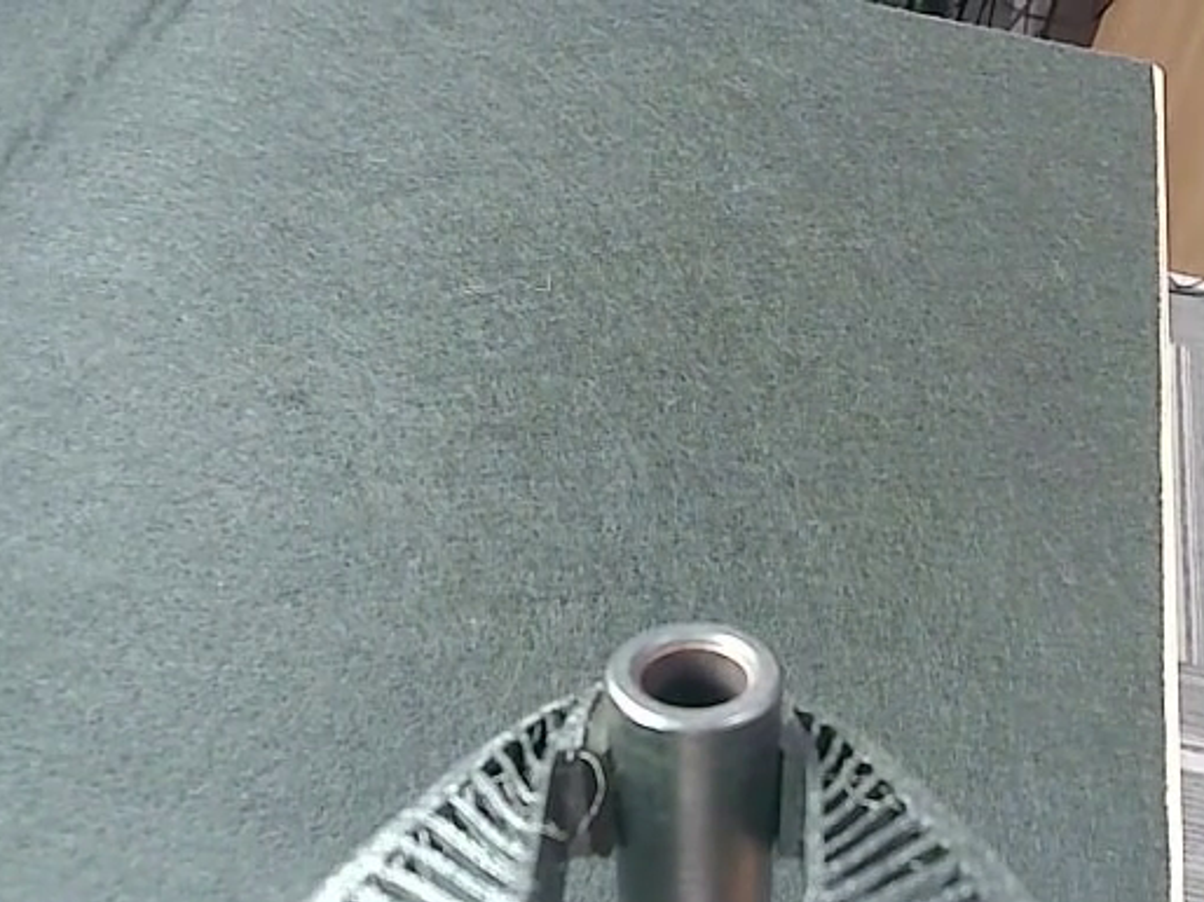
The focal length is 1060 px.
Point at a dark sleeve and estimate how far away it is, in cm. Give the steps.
Position in the image: (694, 811)
Opposite edges: (605, 789), (780, 798)
Apparent size = sqrt((780 - 605)**2 + (798 - 789)**2) = 175 px
Actual size ~ 2.0 cm
Depth = focal length * actual size / apparent size = 1060 * 2.0 / 175 = 12.1 cm
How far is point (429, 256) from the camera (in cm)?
26.6
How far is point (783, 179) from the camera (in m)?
0.293
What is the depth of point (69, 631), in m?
0.203
